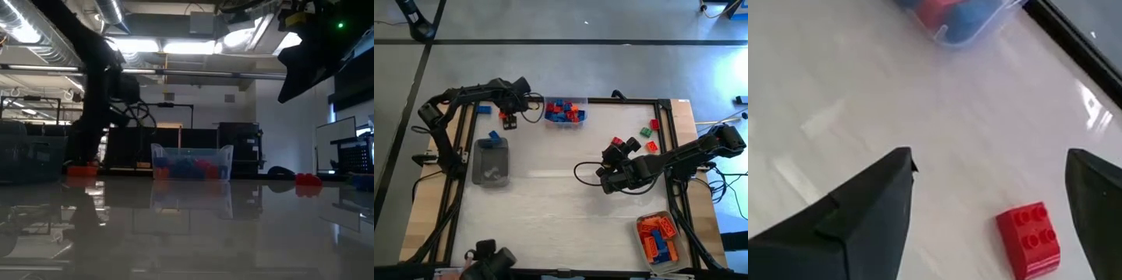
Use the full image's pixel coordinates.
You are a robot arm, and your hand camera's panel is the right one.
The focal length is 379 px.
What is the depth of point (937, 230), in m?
0.255
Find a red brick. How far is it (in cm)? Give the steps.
Pixel: (1029, 240)
Endpoints: (1018, 207), (1041, 274)
Span in the image = √((1041 − 1018)² + (274 − 207)²) = 71 px
Actual span ≈ 4.7 cm
Distance from the camera = focal length × actual span ÷ span in the image = 379 × 4.7 ÷ 71 = 25.1 cm
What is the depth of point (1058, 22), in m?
0.413
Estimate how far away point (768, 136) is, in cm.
23.8
